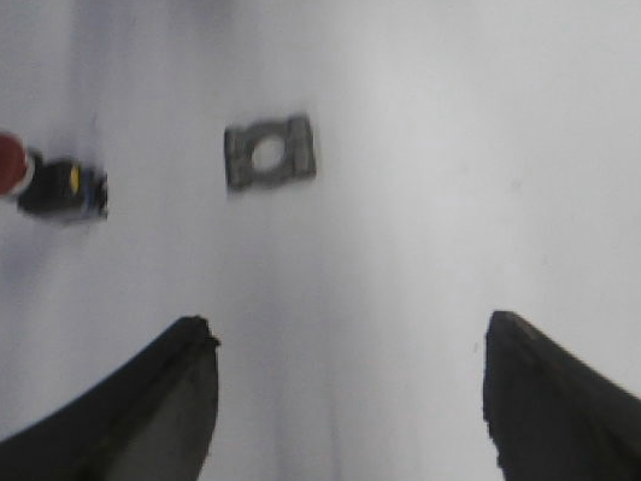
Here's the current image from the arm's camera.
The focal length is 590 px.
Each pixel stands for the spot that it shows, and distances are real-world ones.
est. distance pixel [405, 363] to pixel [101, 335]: 18.2 centimetres
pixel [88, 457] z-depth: 7.1 centimetres
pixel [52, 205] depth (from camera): 34.4 centimetres
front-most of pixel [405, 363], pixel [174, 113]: pixel [405, 363]
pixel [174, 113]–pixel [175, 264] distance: 9.7 centimetres
